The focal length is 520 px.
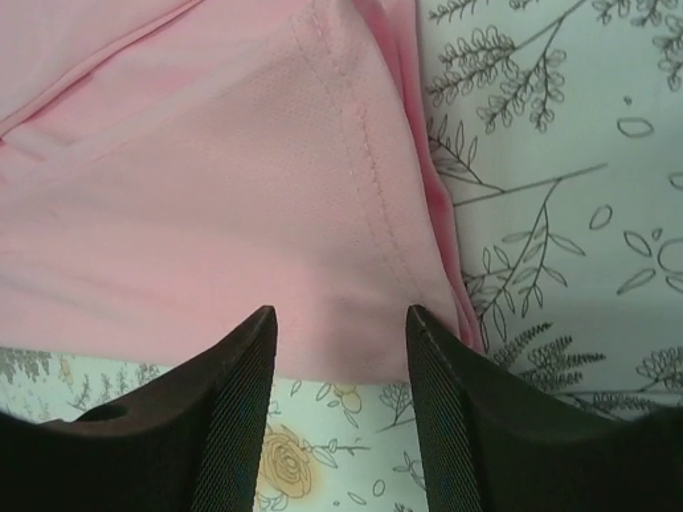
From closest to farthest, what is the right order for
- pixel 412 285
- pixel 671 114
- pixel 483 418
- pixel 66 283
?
pixel 483 418, pixel 671 114, pixel 412 285, pixel 66 283

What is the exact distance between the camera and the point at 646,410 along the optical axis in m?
0.117

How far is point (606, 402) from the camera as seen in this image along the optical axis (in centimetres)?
12.3

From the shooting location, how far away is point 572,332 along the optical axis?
0.125 meters

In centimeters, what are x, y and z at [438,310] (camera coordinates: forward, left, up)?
(14.6, -2.7, -1.5)

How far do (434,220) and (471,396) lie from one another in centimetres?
6.8

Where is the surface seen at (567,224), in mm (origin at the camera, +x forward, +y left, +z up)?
(122, -53, 8)

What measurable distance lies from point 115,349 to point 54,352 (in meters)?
0.079

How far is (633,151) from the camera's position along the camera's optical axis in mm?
111

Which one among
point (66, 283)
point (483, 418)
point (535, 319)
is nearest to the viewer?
point (483, 418)

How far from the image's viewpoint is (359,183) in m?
0.154

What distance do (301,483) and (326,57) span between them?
0.152 m

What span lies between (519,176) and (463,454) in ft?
0.242

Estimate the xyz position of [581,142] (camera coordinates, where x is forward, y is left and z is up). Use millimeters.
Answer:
(117, -55, 26)

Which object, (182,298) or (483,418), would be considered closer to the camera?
(483,418)

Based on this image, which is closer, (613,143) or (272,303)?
(613,143)

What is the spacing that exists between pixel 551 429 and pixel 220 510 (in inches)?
2.17

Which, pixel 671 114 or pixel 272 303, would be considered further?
pixel 272 303

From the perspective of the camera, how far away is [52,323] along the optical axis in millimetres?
313

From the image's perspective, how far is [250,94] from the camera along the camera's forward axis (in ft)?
0.556

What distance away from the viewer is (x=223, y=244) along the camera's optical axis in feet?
0.670

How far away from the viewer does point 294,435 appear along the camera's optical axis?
0.196 metres
